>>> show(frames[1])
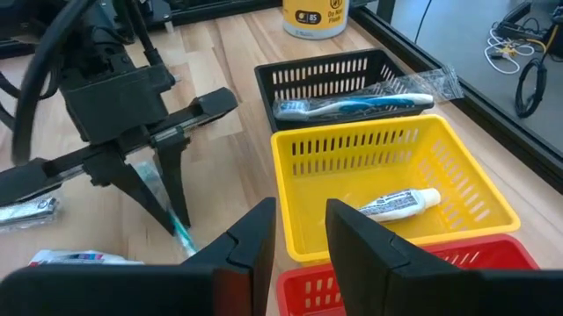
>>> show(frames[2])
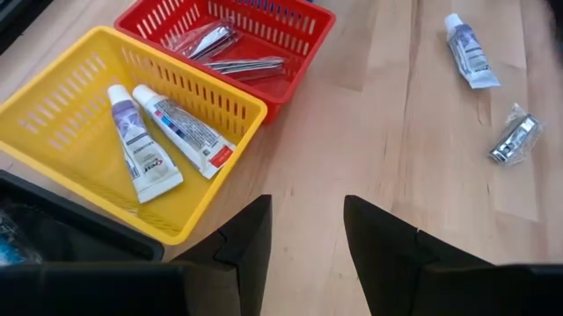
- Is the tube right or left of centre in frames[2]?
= right
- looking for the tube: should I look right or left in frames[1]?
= right
